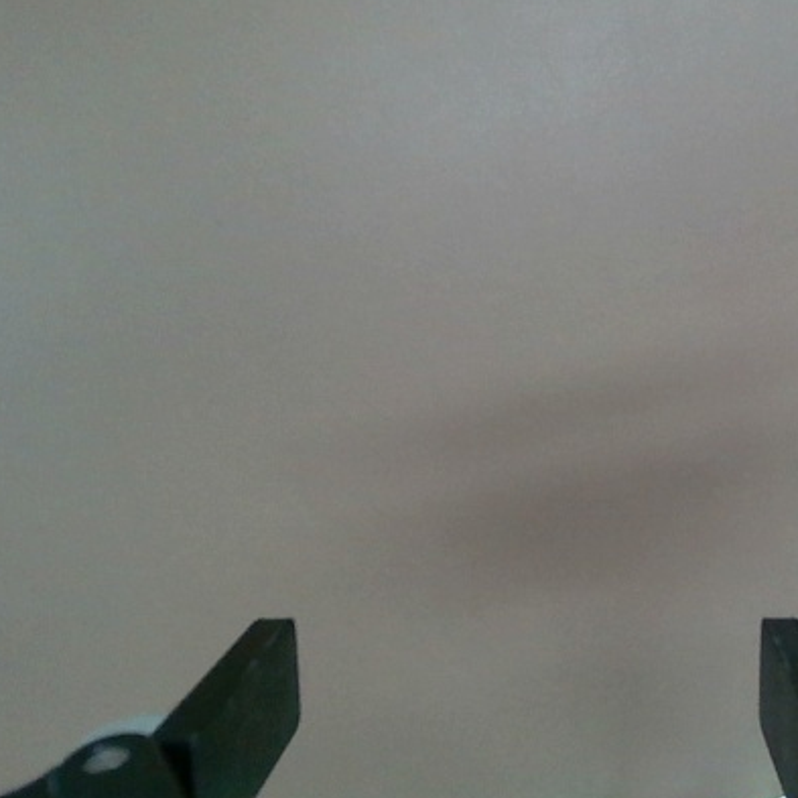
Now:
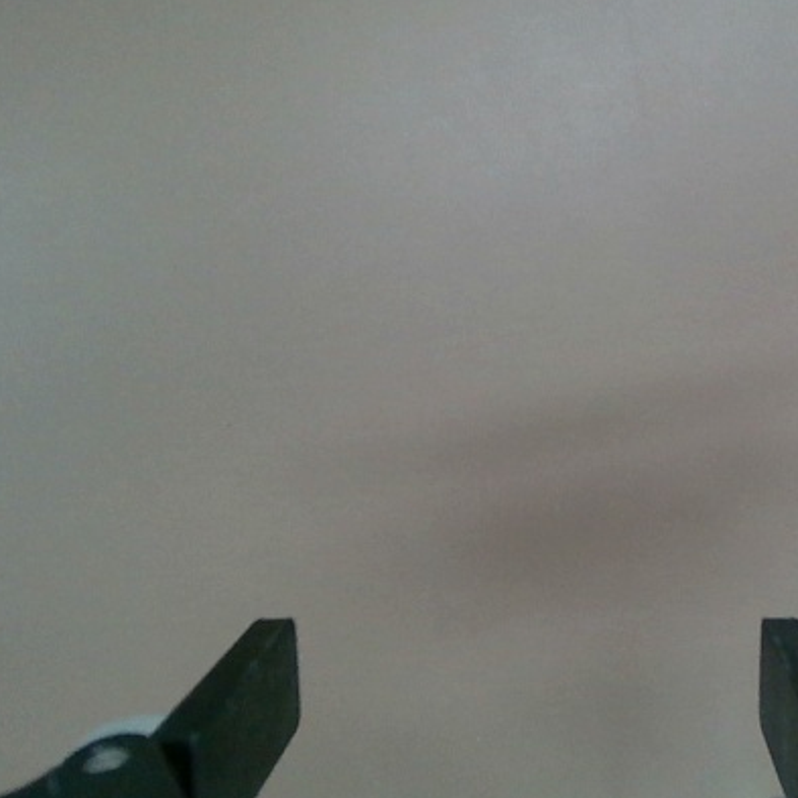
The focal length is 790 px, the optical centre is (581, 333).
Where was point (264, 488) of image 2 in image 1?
[255, 475]
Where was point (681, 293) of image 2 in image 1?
[680, 264]
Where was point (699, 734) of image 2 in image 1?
[707, 717]
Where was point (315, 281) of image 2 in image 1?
[301, 259]
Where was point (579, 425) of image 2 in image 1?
[578, 403]
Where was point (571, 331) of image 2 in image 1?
[567, 307]
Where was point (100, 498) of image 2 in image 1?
[86, 488]
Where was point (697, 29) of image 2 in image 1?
out of view
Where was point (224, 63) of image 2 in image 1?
[200, 34]
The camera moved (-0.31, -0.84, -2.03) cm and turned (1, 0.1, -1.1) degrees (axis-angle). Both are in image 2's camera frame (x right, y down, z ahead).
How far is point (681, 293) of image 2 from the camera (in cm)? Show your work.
Same point in image 1: (680, 264)
Lens distortion: small
Without the rotation = (680, 264) rotated by (-1, -0.1, 1.1) degrees = (680, 280)
Shift in y = 280 - 293 = -13 px
Pixels from centre = 280 - 333 = -53 px
Depth = (focal length * move down - pixels from centre * move ahead) / shift = (790 * (-0.84) - (-53) * (-2.03)) / (-13) = (-663.6 - 107.59) / (-13) = -771.19 / (-13) = 59.3 cm
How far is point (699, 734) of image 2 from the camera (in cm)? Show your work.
Same point in image 1: (707, 717)
Lens distortion: small
Without the rotation = (707, 717) rotated by (-1, -0.1, 1.1) degrees = (699, 736)
Shift in y = 736 - 734 = 2 px, too small to triangulate
Estimated depth ~ 65.5 cm
